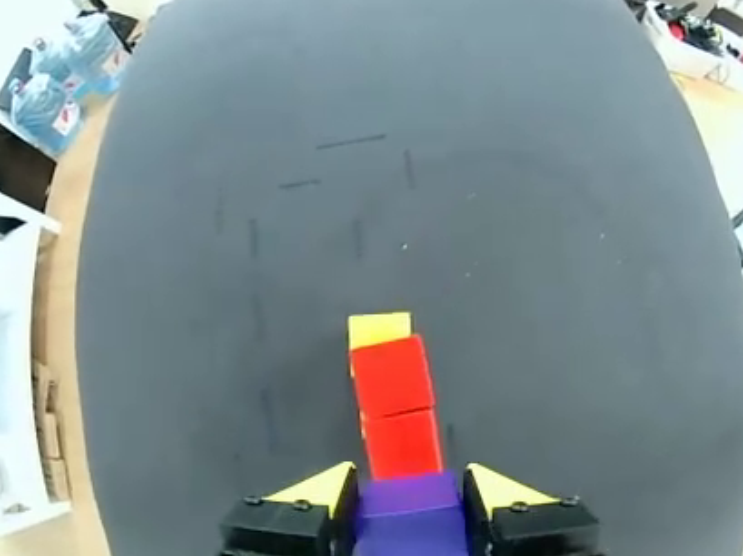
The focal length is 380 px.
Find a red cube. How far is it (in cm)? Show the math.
Pixel: (402, 442)
Endpoints: (368, 450), (438, 440)
Size in pixels = sqrt((438 - 368)^2 + (450 - 440)^2) = 71 px
True size: about 2.9 cm
Distance = focal length * true size / size in pixels = 380 * 2.9 / 71 = 15.5 cm
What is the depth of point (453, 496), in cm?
9.7
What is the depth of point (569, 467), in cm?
26.6
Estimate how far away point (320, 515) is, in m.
0.074
